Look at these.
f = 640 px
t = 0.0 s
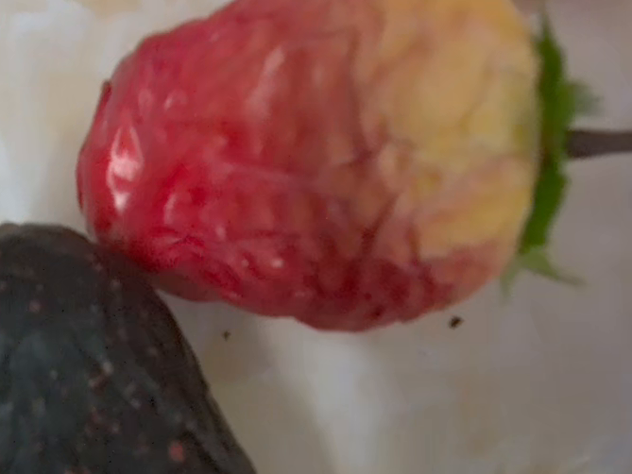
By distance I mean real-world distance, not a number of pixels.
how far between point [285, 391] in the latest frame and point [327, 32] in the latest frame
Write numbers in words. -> Seven centimetres.
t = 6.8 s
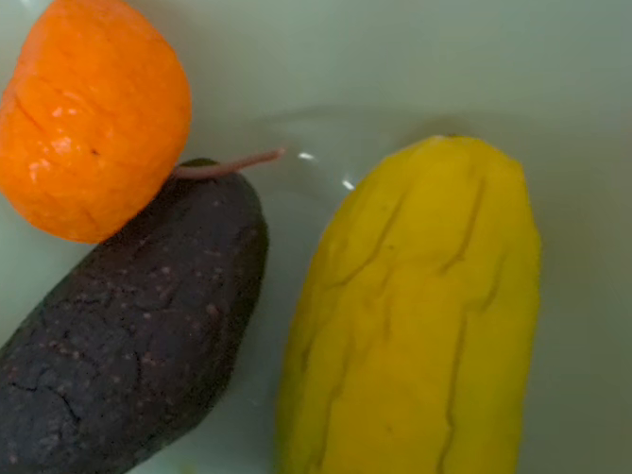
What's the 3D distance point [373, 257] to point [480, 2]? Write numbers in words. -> Five centimetres.
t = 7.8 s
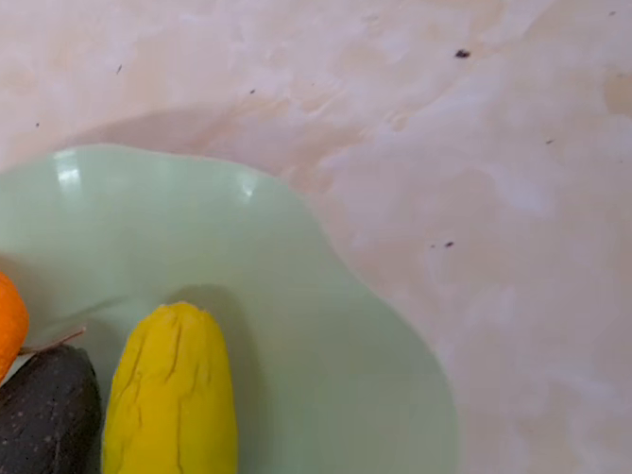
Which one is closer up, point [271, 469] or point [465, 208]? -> Point [271, 469].
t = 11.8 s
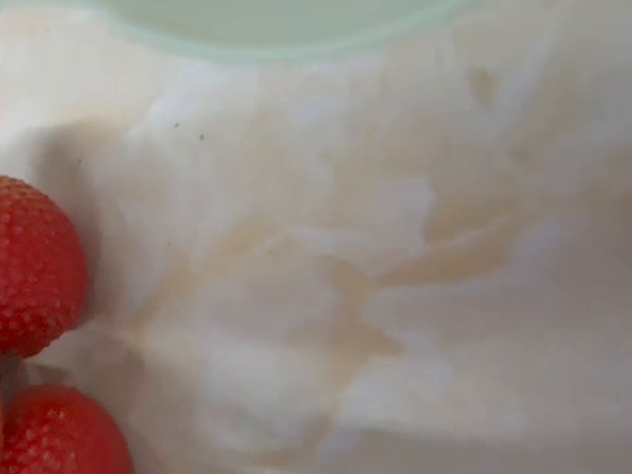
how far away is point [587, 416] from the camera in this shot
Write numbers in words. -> Eleven centimetres.
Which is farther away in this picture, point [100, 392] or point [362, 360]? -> Point [100, 392].
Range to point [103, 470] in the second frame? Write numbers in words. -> Thirteen centimetres.
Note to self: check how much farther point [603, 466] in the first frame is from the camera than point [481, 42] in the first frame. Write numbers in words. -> Six centimetres.
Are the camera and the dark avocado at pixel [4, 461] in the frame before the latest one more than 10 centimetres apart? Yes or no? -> Yes.
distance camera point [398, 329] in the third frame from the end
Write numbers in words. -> Fourteen centimetres.
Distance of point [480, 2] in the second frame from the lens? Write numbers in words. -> Fifteen centimetres.
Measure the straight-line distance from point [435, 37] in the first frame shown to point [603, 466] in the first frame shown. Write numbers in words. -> Nine centimetres.
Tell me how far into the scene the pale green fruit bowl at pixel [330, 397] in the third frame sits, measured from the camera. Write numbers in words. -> Twenty-one centimetres.
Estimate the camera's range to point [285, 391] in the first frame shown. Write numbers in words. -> Thirteen centimetres.
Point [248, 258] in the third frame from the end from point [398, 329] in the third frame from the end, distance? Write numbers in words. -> Four centimetres.
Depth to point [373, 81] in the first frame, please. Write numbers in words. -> Eight centimetres.
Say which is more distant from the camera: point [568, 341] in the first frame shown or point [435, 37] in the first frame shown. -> Point [568, 341] in the first frame shown.
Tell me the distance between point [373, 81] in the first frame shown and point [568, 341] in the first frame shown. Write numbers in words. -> Eight centimetres.
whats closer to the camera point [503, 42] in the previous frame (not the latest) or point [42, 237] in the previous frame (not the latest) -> Point [42, 237] in the previous frame (not the latest).
